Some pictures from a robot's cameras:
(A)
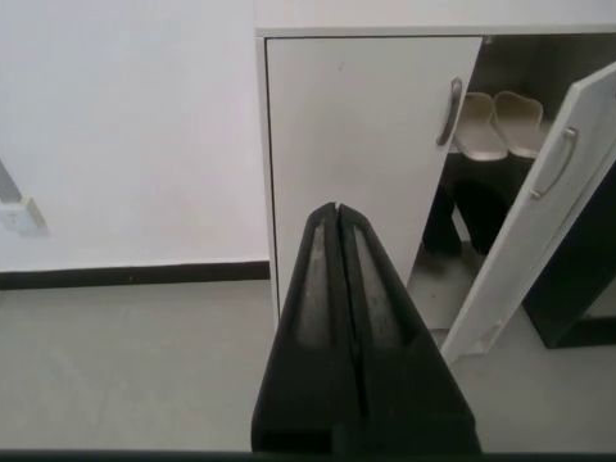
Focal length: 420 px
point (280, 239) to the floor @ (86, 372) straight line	61.2 cm
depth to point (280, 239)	62.5 cm
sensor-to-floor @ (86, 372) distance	91.5 cm
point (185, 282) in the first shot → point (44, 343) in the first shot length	34.2 cm
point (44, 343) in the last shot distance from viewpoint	95.9 cm
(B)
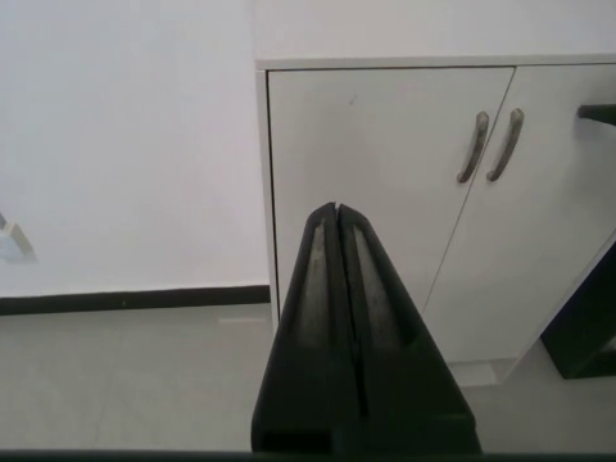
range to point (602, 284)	79.7 cm
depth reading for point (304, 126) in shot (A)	49.5 cm
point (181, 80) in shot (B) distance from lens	64.2 cm
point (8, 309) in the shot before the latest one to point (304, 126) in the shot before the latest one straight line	94.6 cm
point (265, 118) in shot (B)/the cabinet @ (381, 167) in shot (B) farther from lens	the cabinet @ (381, 167) in shot (B)
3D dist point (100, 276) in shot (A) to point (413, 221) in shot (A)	79.0 cm
